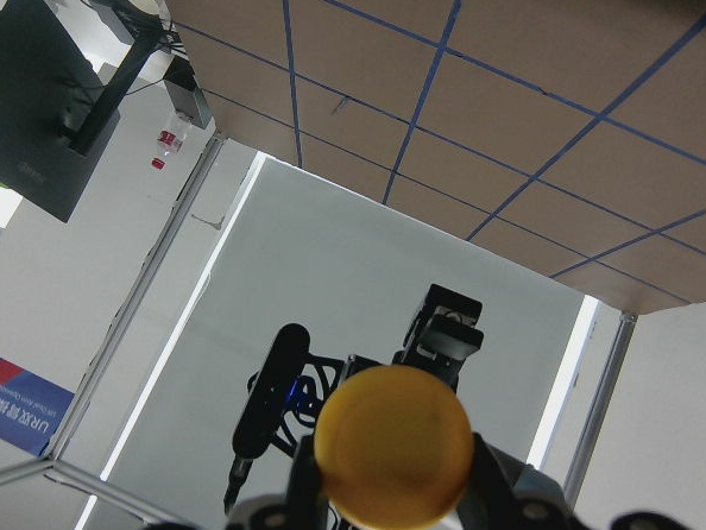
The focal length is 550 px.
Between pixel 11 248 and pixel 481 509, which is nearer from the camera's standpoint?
pixel 481 509

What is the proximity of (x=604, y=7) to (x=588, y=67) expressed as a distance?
0.326ft

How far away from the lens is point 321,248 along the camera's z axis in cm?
252.7

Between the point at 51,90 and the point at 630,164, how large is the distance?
3.553 ft

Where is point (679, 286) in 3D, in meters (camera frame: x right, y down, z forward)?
(0.699, 0.047, 1.173)

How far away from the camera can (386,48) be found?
2.649ft

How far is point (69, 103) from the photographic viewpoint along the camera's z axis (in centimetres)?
117.1

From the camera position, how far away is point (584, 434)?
136.2 cm

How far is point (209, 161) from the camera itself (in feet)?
4.66

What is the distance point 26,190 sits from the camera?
114.3 cm

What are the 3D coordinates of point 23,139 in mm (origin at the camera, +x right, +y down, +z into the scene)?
(-651, -248, 1081)

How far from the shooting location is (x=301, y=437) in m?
0.17

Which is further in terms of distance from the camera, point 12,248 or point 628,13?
point 12,248

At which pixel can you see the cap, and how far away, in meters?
[395,447], 0.143 meters

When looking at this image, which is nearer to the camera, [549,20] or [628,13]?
[628,13]

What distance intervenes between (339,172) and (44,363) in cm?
185.3

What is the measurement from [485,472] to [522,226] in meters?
1.15

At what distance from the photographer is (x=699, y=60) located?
0.59 m
